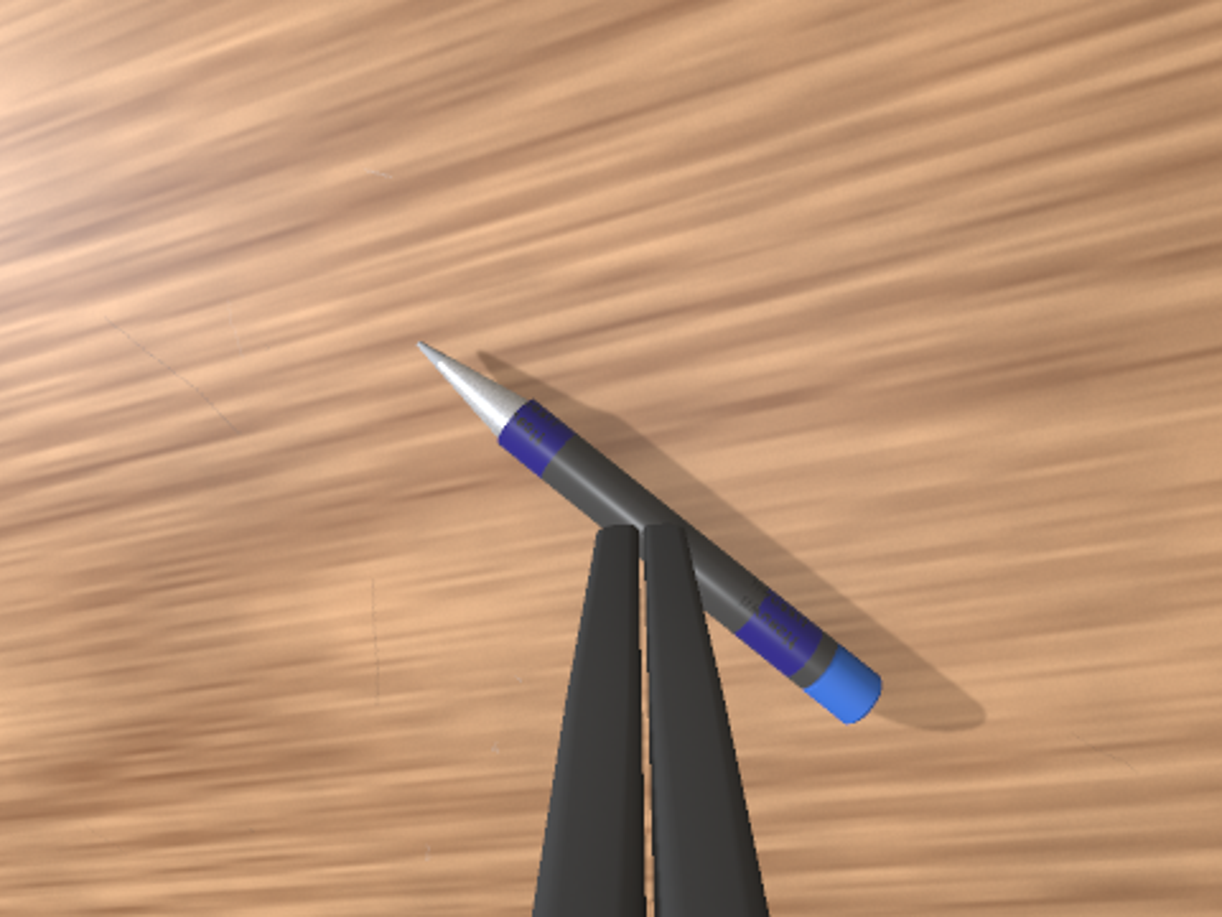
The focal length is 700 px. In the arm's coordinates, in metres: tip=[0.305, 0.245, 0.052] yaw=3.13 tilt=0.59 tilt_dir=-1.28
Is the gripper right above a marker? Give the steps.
Marker: at (637, 505)
Going straight down, the gripper lands at: (687, 471)
Gap right in the picture ≈ -0.011 m
Gap up in the picture ≈ -0.006 m
Picture right, in the arm's axes = (cos(yaw), sin(yaw)) = (cos(3.13), sin(3.13)) = (-1.000, 0.012)
Picture up, in the arm's axes = (-sin(yaw), cos(yaw)) = (-0.012, -1.000)
Move = gap right × picture right + gap up × picture up = -0.011 × (-1.000, 0.012) + (-0.006) × (-0.012, -1.000) = (0.011, 0.006) m
New position = tip + move = (0.305, 0.245) + (0.011, 0.006) = (0.316, 0.251) m
Length of the move = √(0.011² + 0.006²) = 0.013 m
Lined up (within 0.02 m)? 0.013 < 0.02, so yes
